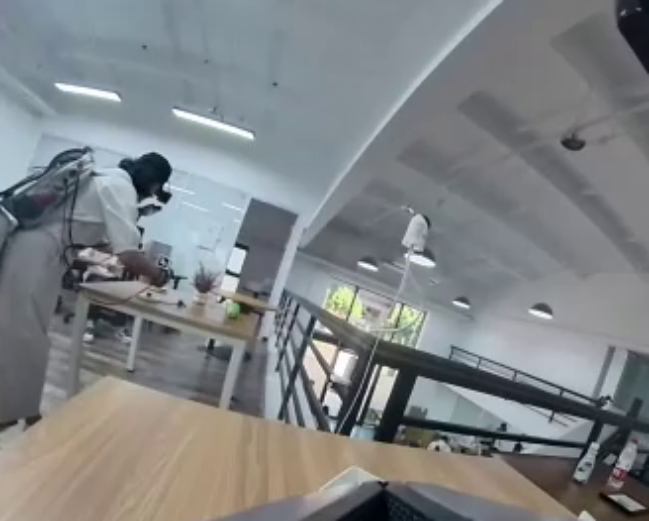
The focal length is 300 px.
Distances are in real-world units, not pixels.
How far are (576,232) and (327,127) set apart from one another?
4.30 metres

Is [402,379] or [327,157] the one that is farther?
[327,157]

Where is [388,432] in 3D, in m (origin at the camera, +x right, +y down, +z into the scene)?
(0.199, 0.563, 0.855)

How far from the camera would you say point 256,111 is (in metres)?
4.96

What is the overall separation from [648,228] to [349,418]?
5.00 m

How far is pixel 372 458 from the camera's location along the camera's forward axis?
1.933 ft

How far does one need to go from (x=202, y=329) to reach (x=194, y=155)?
4310 millimetres

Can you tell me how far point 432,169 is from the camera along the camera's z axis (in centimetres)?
444.6

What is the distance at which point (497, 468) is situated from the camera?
0.66m

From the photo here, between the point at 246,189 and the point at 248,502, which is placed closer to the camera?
the point at 248,502

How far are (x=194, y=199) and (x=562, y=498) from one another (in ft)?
18.11

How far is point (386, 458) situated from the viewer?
23.73 inches

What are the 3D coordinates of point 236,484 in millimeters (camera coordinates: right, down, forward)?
(-156, 340, 388)

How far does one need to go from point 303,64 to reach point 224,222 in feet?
8.62

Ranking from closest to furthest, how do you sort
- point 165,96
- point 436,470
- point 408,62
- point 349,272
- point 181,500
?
point 181,500
point 436,470
point 408,62
point 165,96
point 349,272

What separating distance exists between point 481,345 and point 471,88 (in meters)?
5.58

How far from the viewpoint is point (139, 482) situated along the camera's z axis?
0.33 meters

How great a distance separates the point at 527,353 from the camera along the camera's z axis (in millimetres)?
4680

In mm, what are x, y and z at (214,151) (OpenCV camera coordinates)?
(-1833, -1840, 5081)

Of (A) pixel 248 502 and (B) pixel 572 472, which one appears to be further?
(B) pixel 572 472

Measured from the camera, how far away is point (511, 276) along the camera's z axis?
5694 millimetres

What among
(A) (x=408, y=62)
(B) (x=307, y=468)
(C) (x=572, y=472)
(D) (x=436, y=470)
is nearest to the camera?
(B) (x=307, y=468)

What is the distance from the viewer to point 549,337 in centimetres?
450.4
